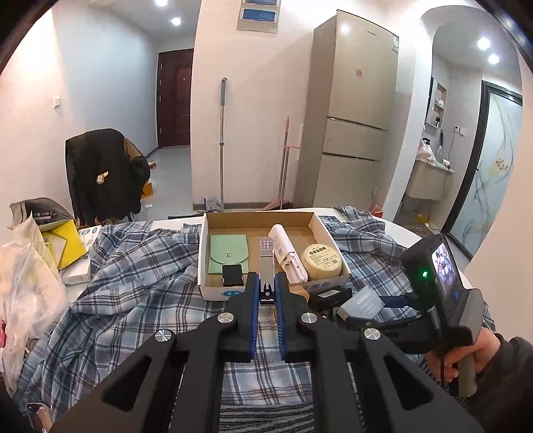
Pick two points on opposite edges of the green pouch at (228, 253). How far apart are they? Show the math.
True size ≈ 7.0 cm
Edges: (210, 254), (248, 253)
Size in pixels = √((248 − 210)² + (254 − 253)²) = 38 px
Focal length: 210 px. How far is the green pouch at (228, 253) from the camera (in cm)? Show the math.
Distance = focal length × true size / size in pixels = 210 × 7.0 / 38 = 38.7 cm
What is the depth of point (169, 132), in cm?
362.4
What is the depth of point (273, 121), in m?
1.535
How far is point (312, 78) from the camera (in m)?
1.279
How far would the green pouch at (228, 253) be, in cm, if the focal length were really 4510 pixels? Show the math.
Distance = focal length × true size / size in pixels = 4510 × 7.0 / 38 = 830.8 cm
